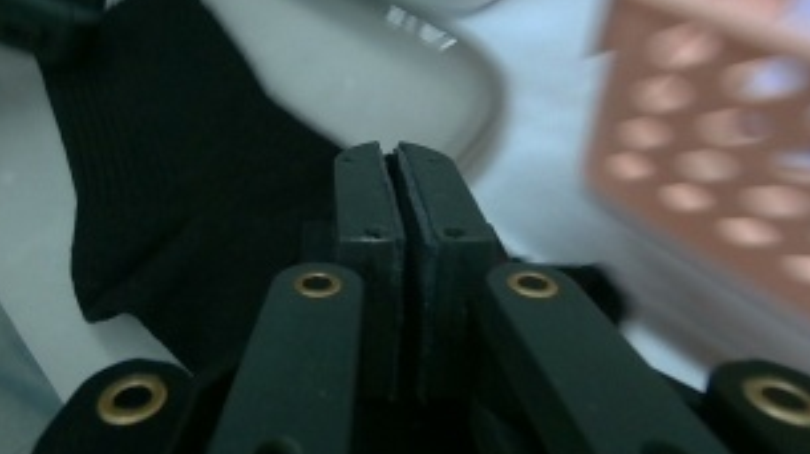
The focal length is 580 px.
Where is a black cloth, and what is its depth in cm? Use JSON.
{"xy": [200, 168], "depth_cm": 18.7}
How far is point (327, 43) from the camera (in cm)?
22.5
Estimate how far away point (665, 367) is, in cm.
14.3
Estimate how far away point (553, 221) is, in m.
0.169
